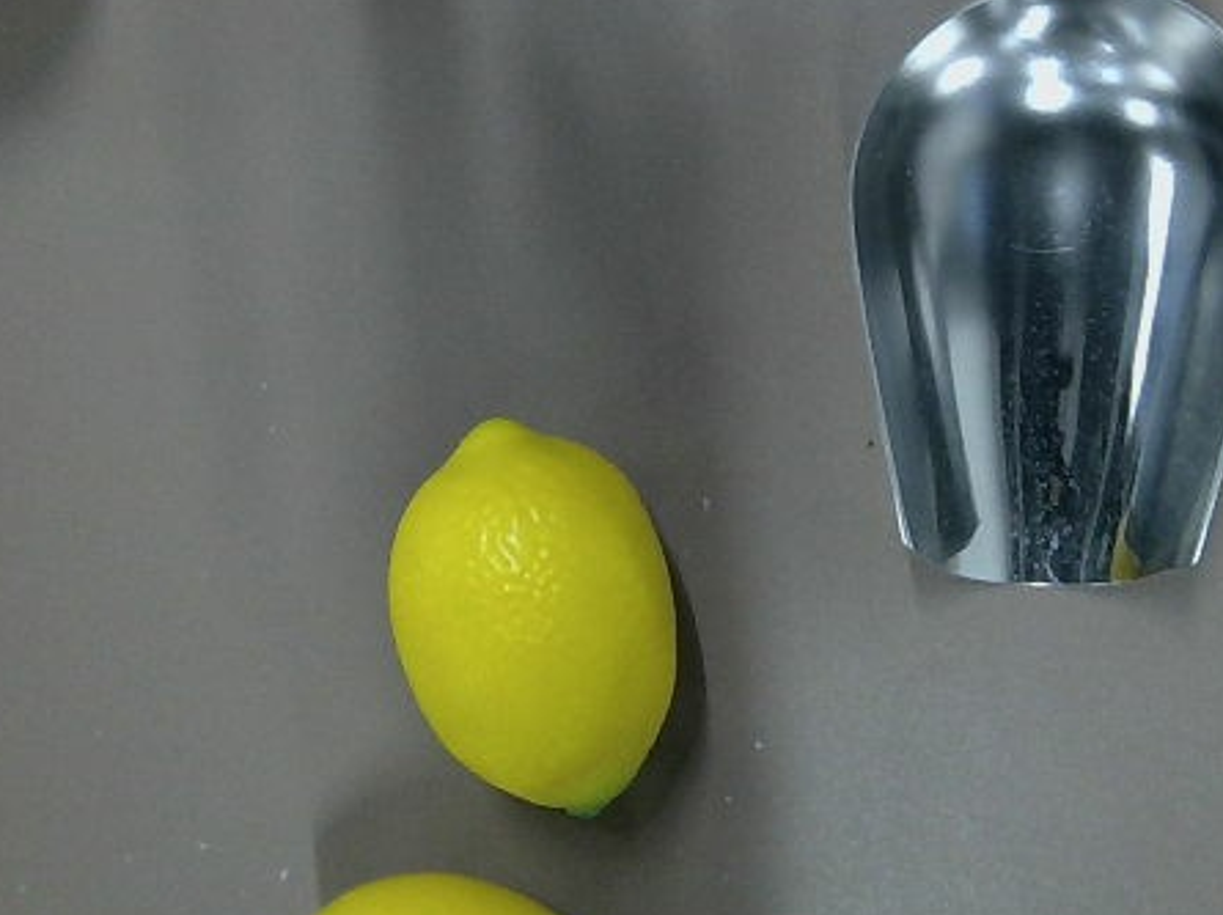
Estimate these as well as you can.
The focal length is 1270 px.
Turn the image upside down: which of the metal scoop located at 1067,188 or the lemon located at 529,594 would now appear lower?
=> the metal scoop
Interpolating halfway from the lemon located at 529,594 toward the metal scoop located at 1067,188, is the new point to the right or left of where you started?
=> right
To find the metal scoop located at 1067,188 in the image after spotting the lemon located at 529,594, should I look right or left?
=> right
